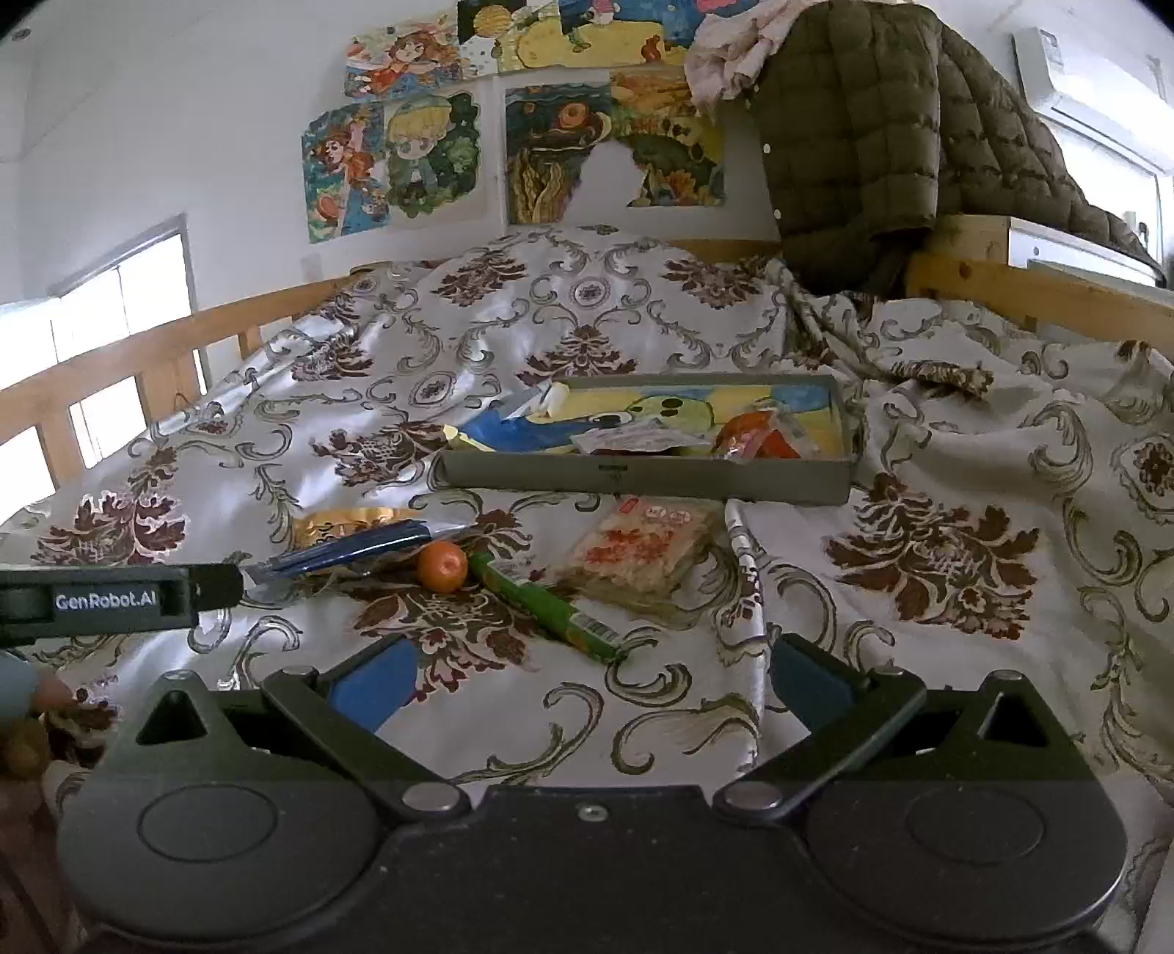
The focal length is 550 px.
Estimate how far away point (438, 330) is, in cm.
78.7
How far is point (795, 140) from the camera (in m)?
0.800
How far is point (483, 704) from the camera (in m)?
0.258
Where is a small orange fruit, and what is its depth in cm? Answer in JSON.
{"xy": [442, 568], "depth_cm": 34.6}
